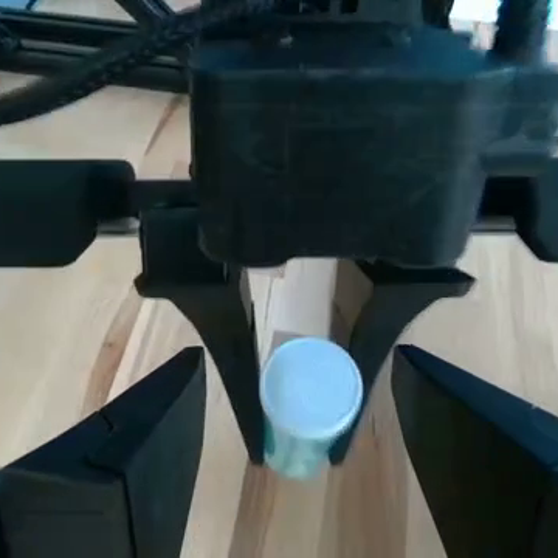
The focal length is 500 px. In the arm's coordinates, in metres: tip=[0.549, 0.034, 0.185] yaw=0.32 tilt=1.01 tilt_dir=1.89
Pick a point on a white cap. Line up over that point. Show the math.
White cap: at (309, 378)
Going straight down, the gripper lands at: (308, 364)
Offset right in the picture ≈ 0.002 m
Offset up in the picture ≈ 0.006 m (measured in the arm's xy plane; from this camera angle, the point appears below the landing spot)
Picture right, in the arm's axes = (cos(yaw), sin(yaw)) = (cos(0.32), sin(0.32)) = (0.949, 0.315)
Picture up, in the arm's axes = (-sin(yaw), cos(yaw)) = (-0.315, 0.949)
Move = offset right × picture right + offset up × picture up = 0.002 × (0.949, 0.315) + 0.006 × (-0.315, 0.949) = (0.000, 0.006) m
Target = tip + move = (0.549, 0.034) + (0.000, 0.006) = (0.549, 0.040) m
Length of the move = √(0.000² + 0.006²) = 0.006 m
Lined up to begin with (within 0.02 m)? 0.006 < 0.02, so yes
